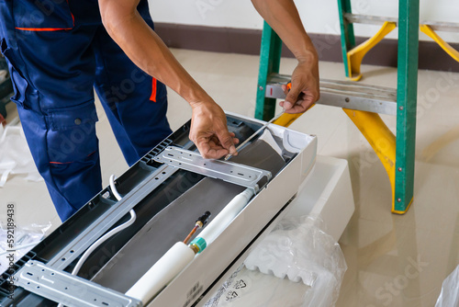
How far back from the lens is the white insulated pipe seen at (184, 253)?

It's roughly 145cm from the lens.

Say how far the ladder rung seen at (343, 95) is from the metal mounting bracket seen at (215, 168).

About 61cm apart.

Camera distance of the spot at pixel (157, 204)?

Roughly 168cm.

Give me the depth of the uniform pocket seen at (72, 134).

The uniform pocket seen at (72, 134) sits about 190cm away.

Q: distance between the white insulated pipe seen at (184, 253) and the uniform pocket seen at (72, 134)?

It comes to 58cm.

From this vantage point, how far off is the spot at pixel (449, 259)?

Close to 207cm.

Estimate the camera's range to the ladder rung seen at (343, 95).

Its depth is about 218cm.

